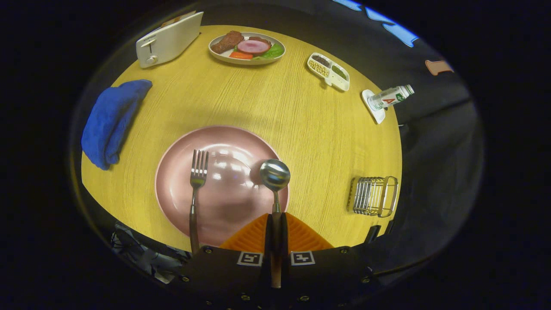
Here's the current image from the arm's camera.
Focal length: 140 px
distance from camera to the spot at pixel (226, 144): 21 cm
metal fork in view: True
the spot at pixel (173, 116) camera range: 19 cm
pink plate position in the image: (172, 181)
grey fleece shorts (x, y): No grey fleece shorts visible
spatial distance the spot at pixel (228, 124) to the small bottle seen at (389, 97): 53 cm
